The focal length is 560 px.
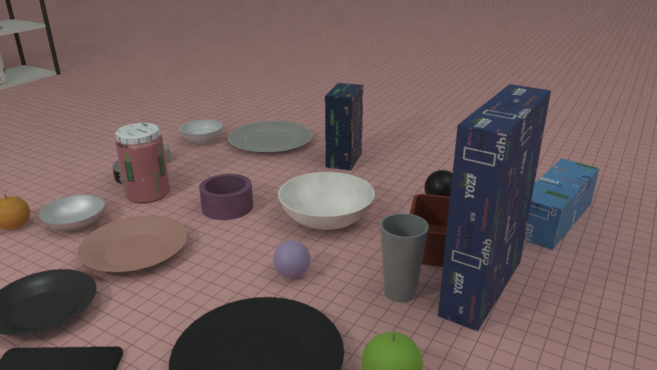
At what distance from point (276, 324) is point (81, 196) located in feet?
1.673

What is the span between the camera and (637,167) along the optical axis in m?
1.199

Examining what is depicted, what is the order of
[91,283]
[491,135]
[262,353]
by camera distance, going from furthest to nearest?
[91,283], [262,353], [491,135]

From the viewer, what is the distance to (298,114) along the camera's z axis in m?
1.521

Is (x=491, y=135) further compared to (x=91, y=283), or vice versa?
(x=91, y=283)

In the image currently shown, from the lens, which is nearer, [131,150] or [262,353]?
[262,353]

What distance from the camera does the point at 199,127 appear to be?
1.373 m

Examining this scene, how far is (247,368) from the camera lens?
26.82 inches

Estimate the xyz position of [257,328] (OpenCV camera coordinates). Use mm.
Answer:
(-95, 192, 745)

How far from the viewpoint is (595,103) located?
5.194 ft

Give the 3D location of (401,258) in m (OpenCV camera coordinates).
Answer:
(0.099, 0.100, 0.757)

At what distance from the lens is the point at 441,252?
863 millimetres

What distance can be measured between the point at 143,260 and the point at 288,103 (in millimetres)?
822

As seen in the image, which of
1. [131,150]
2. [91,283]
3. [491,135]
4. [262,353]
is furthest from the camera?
[131,150]

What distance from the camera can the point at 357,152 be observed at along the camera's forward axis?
48.41 inches

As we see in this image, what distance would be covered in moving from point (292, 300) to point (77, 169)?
685mm

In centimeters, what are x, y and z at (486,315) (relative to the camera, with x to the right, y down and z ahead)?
(21.6, 17.8, 76.3)

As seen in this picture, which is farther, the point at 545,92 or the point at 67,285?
the point at 67,285

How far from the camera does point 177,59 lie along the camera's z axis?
2077 mm

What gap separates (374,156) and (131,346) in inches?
27.64

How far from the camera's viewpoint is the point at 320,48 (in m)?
2.212

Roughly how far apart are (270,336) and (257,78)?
4.071 feet

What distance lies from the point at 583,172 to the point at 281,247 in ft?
1.858
